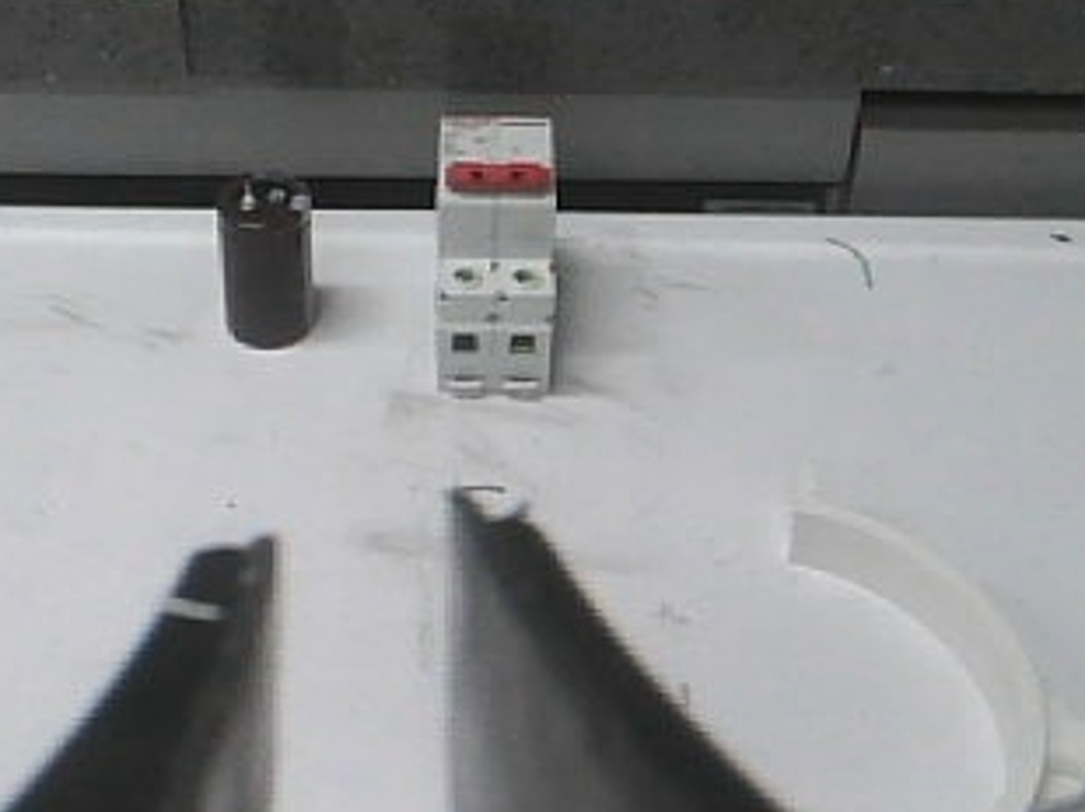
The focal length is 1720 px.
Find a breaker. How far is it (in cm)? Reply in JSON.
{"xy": [495, 162], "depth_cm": 51.0}
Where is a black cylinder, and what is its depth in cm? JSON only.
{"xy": [260, 208], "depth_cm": 53.1}
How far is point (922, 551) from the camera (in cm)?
45.6
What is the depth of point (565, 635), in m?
0.10
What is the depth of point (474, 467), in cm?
51.0
